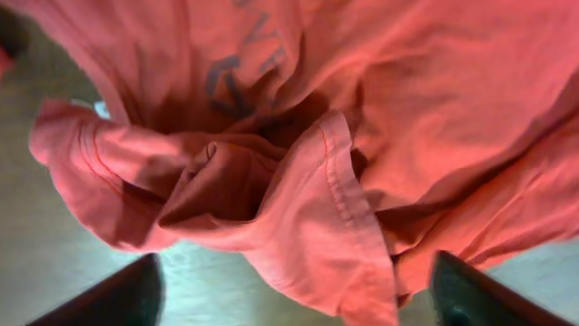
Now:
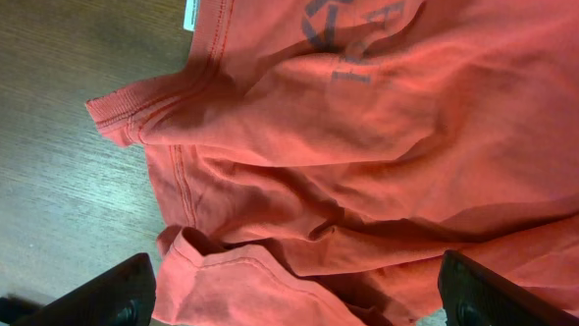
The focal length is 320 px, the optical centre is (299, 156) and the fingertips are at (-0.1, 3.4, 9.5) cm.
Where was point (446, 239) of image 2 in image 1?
[429, 212]
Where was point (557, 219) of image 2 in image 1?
[514, 160]
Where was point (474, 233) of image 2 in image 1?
[447, 199]
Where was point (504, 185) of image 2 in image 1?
[456, 152]
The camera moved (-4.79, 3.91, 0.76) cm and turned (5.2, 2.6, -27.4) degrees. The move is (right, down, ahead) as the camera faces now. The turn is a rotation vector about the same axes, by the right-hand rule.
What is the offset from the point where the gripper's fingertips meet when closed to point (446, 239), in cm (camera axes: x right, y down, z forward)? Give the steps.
In image 1: (429, 212)
Lens distortion: small
Corrected for the turn = (429, 212) rotated by (-5.2, -2.6, 27.4) degrees = (369, 292)
Parallax in x = 369 - 446 = -77 px
Pixels from centre = 369 - 299 = 70 px
Depth = (focal length × move right - pixels from centre × move ahead) / parallax = (320 × (-4.79) - 70 × 0.76) / (-77) = (-1532.8 - 53.2) / (-77) = -1586 / (-77) = 20.6 cm
Right of the camera = (x - centre x) × depth / focal length = (446 - 299) × 20.6 / 320 = 9.5 cm
Down from the camera = (y - centre y) × depth / focal length = (239 - 156) × 20.6 / 320 = 5.3 cm
Offset = (right, down, depth) - fingertips = (9.5, 5.3, 20.6) - (-0.1, 3.4, 9.5) = (9.6, 1.9, 11.1) cm
Would closing now pinch that exact spot? no
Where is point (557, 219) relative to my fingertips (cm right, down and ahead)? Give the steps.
In image 1: (514, 160)
Lens distortion: small
Corrected for the turn = (514, 160) rotated by (-5.2, -2.6, 27.4) degrees = (466, 282)
Parallax in x = 466 - 557 = -91 px
Pixels from centre = 466 - 299 = 167 px
Depth = (focal length × move right - pixels from centre × move ahead) / parallax = (320 × (-4.79) - 167 × 0.76) / (-91) = (-1532.8 - 126.92) / (-91) = -1659.72 / (-91) = 18.2 cm
Right of the camera ≈ 14.9 cm
Down from the camera ≈ 3.6 cm
Offset = (right, down, depth) - fingertips = (14.9, 3.6, 18.2) - (-0.1, 3.4, 9.5) = (15.0, 0.2, 8.7) cm
Would closing now pinch that exact spot? no
